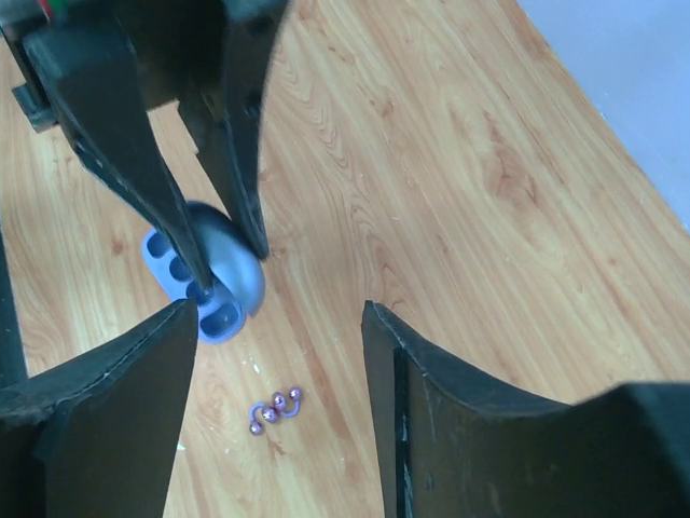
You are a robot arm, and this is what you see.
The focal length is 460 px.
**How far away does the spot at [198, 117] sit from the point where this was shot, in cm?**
Maybe 17.5 cm.

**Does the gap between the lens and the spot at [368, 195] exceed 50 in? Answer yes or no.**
No.

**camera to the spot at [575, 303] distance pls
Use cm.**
It's 50.6 cm away.

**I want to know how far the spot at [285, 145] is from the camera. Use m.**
Roughly 0.538 m from the viewpoint.

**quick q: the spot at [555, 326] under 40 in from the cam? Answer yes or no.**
Yes.

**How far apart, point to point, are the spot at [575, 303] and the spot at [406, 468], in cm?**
The distance is about 47.2 cm.

